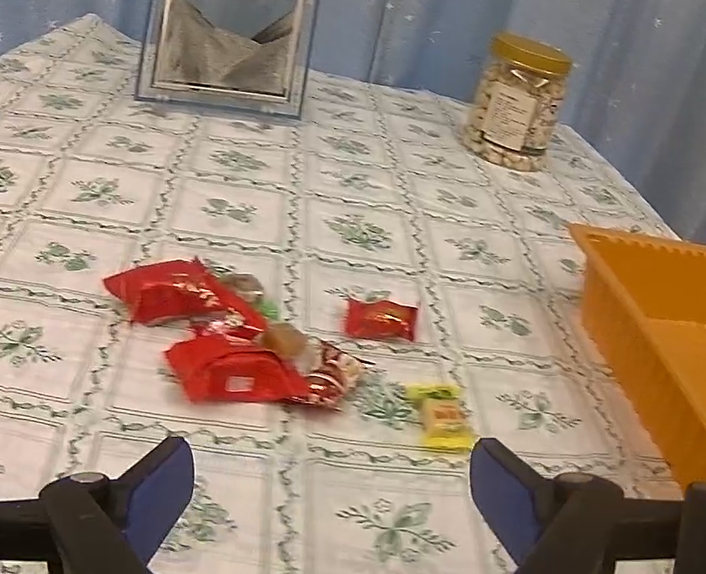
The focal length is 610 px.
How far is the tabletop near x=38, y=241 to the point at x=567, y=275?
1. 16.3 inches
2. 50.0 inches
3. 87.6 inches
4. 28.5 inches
1
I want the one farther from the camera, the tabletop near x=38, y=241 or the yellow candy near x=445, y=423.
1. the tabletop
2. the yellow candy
1
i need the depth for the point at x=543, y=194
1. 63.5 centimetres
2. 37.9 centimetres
1
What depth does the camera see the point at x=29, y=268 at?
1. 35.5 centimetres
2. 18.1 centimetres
1
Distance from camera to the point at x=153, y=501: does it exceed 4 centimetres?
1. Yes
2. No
1
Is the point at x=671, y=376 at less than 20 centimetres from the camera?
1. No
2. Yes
1
